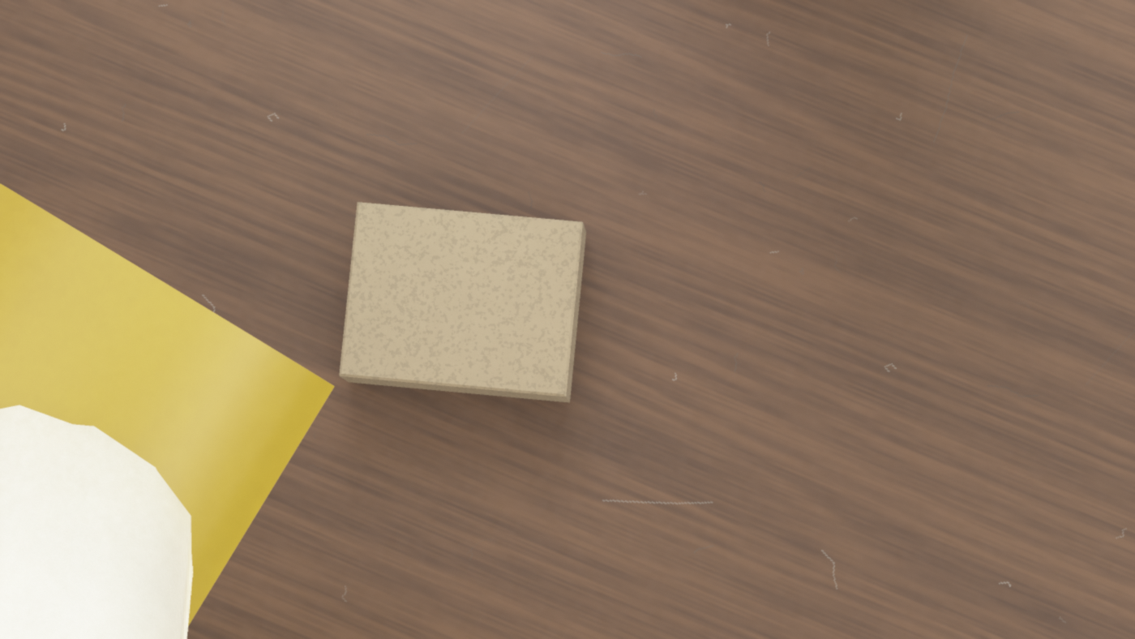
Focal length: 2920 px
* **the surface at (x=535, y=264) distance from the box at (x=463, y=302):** 3 cm
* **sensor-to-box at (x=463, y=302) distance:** 98 cm
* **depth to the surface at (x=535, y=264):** 98 cm
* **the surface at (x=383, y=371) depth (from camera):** 98 cm
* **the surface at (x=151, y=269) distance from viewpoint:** 101 cm
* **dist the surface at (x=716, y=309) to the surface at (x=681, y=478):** 6 cm
